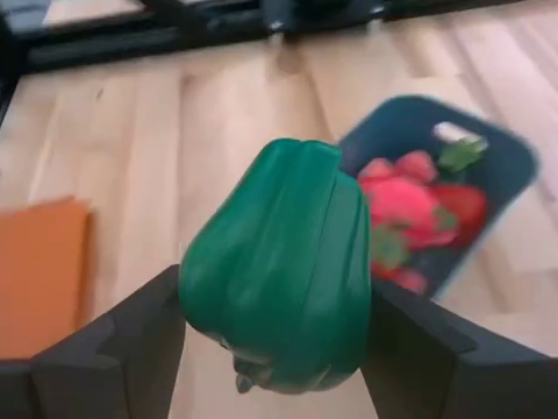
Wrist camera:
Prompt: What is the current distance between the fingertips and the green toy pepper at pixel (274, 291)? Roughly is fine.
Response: Around 3 cm, I'd say.

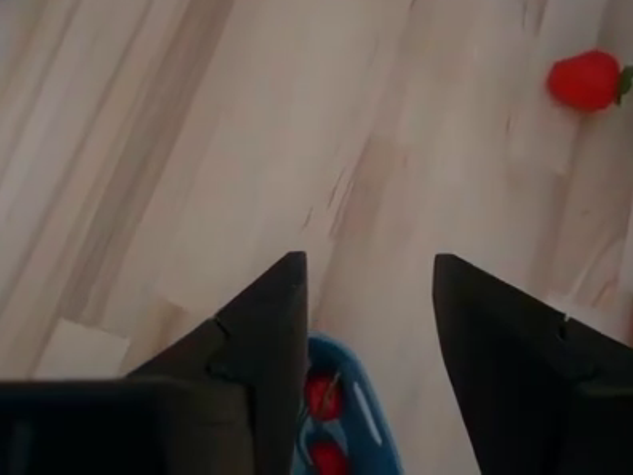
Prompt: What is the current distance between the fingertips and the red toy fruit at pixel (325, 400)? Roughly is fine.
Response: Around 18 cm, I'd say.

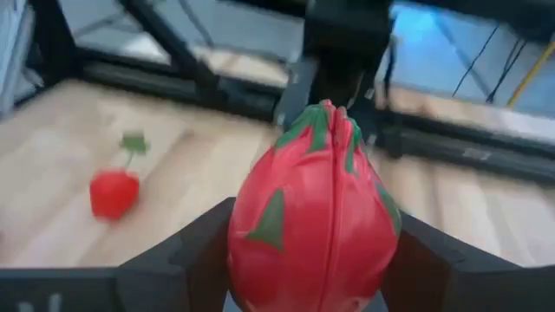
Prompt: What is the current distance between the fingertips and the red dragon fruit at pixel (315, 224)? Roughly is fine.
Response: Around 4 cm, I'd say.

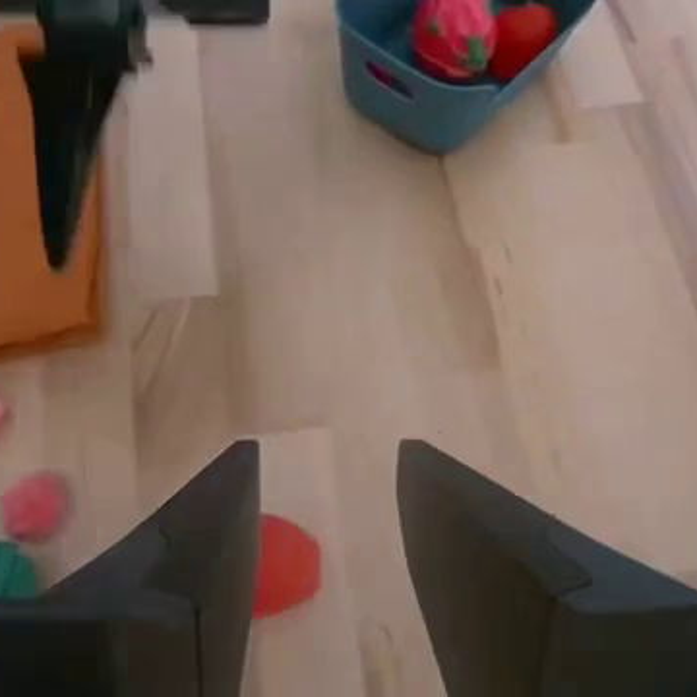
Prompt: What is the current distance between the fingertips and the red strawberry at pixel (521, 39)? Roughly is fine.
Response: Around 35 cm, I'd say.

